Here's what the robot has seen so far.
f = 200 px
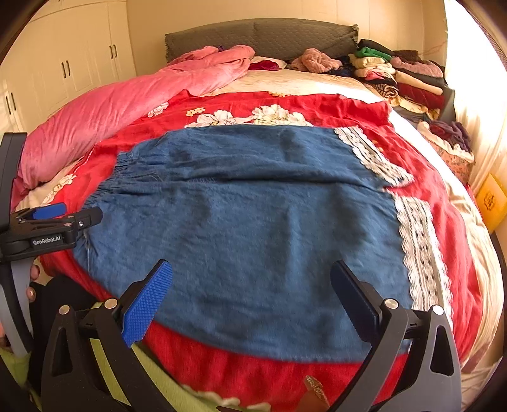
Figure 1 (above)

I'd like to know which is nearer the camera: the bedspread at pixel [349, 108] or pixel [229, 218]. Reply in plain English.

Comparing the bedspread at pixel [349, 108] with pixel [229, 218], the nearer to the camera is pixel [229, 218].

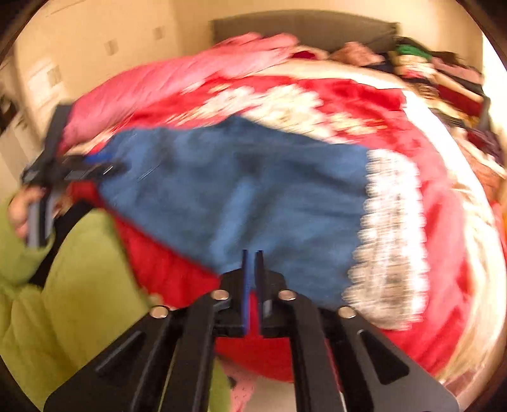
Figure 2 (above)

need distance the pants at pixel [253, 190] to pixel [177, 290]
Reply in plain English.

The distance separating the pants at pixel [253, 190] and pixel [177, 290] is roughly 139 millimeters.

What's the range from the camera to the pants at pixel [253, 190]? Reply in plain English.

The pants at pixel [253, 190] have a depth from the camera of 216 millimeters.

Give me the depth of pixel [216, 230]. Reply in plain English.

The camera's distance to pixel [216, 230] comes out to 187 millimeters.

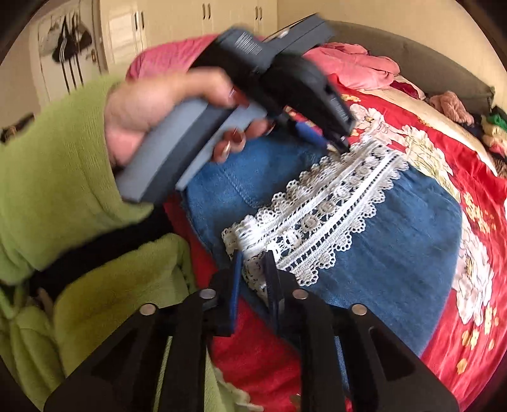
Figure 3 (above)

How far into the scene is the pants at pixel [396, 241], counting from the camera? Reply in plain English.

As far as I can tell, the pants at pixel [396, 241] are 127 millimeters from the camera.

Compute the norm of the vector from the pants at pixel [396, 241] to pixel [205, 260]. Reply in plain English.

Between the pants at pixel [396, 241] and pixel [205, 260], the distance is 164 millimeters.

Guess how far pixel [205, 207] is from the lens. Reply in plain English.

The estimated depth of pixel [205, 207] from the camera is 166 millimeters.

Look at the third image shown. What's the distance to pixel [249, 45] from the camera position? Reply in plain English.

Pixel [249, 45] appears at a camera distance of 83 millimeters.

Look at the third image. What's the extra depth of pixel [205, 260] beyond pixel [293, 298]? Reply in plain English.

The additional distance from the camera to pixel [205, 260], beyond pixel [293, 298], is 86 millimeters.

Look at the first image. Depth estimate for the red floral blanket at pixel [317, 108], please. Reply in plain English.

From where the picture was taken, the red floral blanket at pixel [317, 108] is about 462 millimeters away.

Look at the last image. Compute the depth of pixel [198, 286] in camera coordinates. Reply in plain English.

Seen from the camera, pixel [198, 286] lies at a depth of 157 millimeters.

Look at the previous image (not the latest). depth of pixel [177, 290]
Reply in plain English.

The depth of pixel [177, 290] is 186 millimeters.

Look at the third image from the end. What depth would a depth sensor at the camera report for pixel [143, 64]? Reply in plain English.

The range from the camera to pixel [143, 64] is 1903 millimeters.

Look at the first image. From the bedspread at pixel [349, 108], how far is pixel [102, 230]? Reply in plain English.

The straight-line distance between the bedspread at pixel [349, 108] and pixel [102, 230] is 602 millimeters.

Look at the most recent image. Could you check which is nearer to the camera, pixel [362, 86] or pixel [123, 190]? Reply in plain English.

Pixel [362, 86] and pixel [123, 190] differ in depth, and the closer of them is pixel [123, 190].

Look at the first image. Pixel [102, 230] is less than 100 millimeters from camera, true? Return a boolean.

False

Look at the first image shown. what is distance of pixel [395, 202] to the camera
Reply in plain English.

The camera's distance to pixel [395, 202] comes out to 206 millimeters.

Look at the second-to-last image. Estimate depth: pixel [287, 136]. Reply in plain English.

The z-distance from the camera to pixel [287, 136] is 268 millimeters.

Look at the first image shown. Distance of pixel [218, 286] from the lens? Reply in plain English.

The scene depth at pixel [218, 286] is 167 millimeters.

